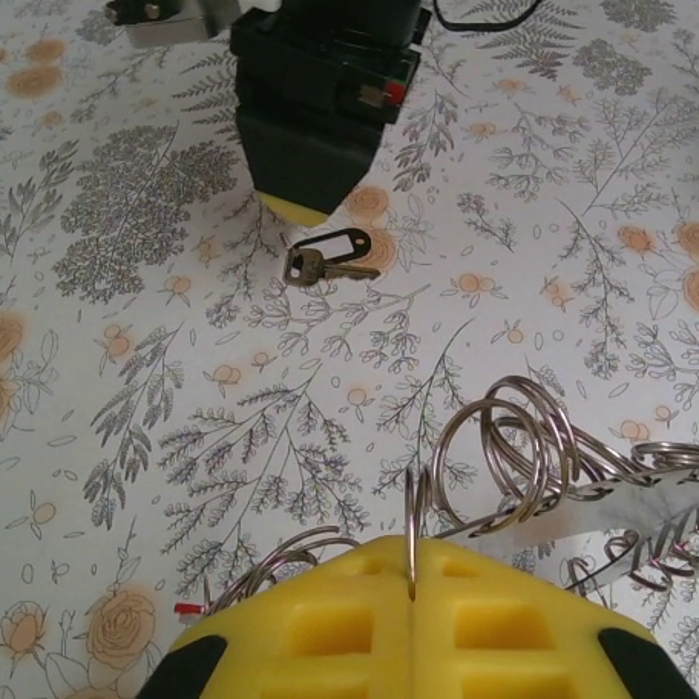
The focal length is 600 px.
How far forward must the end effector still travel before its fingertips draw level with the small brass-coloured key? 25.7 cm forward.
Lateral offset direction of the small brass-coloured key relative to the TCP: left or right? Left, no doubt.
